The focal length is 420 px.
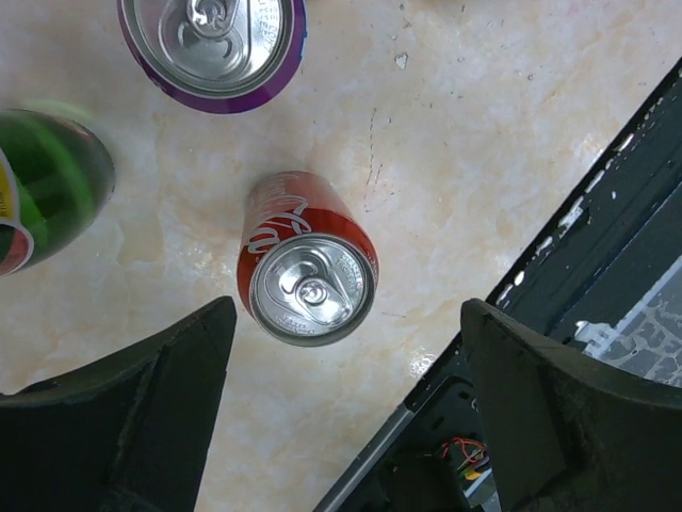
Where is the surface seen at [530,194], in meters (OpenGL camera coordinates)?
(0.137, 0.046, -0.309)

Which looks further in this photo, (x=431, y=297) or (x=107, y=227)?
(x=431, y=297)

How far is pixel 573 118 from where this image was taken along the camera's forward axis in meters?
0.292

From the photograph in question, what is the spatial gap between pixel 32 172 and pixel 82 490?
5.79 inches

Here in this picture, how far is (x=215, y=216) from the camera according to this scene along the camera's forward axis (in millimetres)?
273

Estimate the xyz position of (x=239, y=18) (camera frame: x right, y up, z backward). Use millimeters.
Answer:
(-35, 77, -133)

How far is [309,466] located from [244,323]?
159 millimetres

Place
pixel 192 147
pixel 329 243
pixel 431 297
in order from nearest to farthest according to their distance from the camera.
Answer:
pixel 329 243
pixel 192 147
pixel 431 297

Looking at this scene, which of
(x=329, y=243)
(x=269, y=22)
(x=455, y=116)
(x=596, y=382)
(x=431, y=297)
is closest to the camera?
(x=596, y=382)

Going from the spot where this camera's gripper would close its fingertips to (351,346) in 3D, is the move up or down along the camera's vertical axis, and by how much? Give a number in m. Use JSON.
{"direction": "down", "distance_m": 0.052}

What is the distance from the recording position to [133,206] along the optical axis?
0.261 m

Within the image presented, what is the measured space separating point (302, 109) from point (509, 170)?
6.04 inches

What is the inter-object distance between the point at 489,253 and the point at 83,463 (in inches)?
11.79

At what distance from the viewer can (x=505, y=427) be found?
108 millimetres

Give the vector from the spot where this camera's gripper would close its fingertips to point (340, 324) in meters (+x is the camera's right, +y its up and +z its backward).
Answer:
(-0.004, -0.011, -0.035)

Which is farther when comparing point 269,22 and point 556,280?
point 556,280

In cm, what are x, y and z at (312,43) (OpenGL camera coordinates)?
(-2.0, 12.6, -24.5)

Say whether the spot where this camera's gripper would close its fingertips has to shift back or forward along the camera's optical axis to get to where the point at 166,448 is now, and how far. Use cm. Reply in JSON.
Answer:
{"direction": "back", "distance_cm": 5.4}

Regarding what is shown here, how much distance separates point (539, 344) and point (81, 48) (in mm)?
266

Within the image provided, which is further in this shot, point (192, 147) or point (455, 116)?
point (455, 116)

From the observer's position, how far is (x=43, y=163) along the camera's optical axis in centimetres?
17.5

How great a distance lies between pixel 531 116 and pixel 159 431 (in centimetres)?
29.1

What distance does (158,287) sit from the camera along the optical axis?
28.4cm

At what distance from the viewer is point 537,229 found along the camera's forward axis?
32.1cm

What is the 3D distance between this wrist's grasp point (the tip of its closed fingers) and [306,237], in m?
0.039

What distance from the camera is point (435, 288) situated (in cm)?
32.4

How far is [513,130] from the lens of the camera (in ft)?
0.943
